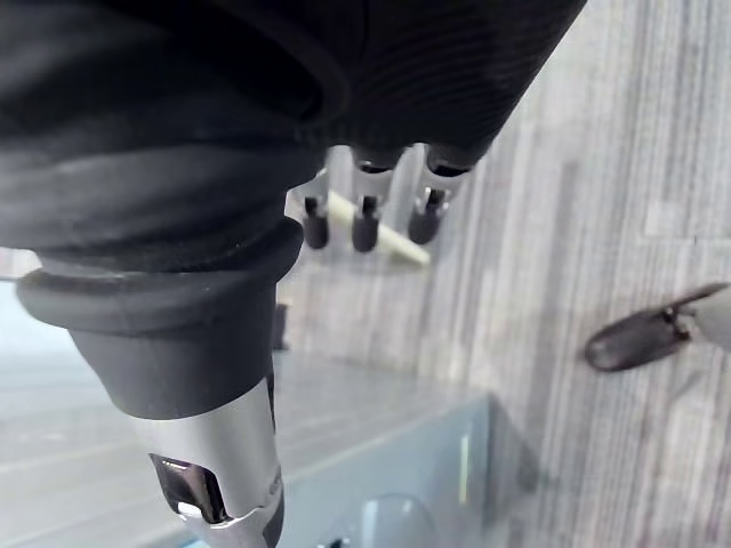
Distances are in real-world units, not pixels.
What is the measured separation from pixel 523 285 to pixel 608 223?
0.513 feet

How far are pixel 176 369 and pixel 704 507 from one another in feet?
2.337

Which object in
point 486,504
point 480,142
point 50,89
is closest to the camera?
point 50,89

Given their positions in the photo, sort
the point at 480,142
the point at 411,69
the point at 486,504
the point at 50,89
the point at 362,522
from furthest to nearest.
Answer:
the point at 486,504
the point at 362,522
the point at 480,142
the point at 411,69
the point at 50,89

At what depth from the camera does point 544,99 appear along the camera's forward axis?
60.7 cm

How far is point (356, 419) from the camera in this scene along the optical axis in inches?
13.96

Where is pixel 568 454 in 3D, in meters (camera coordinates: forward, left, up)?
(0.554, -0.339, -0.268)

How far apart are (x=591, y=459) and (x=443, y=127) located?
25.69 inches

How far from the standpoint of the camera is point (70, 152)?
40 mm

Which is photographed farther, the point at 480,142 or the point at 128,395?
the point at 480,142

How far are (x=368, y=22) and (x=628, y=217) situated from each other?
64.3cm

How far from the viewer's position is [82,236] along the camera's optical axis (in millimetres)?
45

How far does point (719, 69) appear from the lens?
1.573 feet

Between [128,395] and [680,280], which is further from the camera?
[680,280]

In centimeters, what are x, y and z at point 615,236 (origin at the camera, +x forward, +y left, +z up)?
(53.9, -40.4, 8.0)

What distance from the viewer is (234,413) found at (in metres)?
0.072

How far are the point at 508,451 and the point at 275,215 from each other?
677 mm

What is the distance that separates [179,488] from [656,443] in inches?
25.95

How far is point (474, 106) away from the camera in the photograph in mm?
70

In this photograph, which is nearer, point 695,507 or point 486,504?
point 695,507

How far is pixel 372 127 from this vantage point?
2.73 inches

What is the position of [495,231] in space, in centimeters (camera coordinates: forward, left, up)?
(64.0, -25.6, 10.6)

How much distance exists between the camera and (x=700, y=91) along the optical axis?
0.491m
